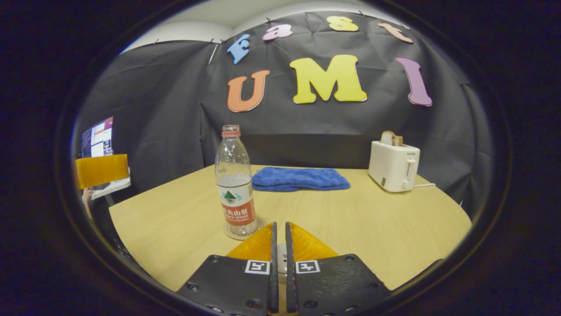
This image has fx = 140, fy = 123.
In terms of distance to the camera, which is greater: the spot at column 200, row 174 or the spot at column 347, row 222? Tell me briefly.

Looks like the spot at column 200, row 174.

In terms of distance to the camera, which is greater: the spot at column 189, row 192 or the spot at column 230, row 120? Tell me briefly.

Looks like the spot at column 230, row 120.

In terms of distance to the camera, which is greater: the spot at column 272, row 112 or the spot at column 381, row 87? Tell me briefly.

Looks like the spot at column 272, row 112.

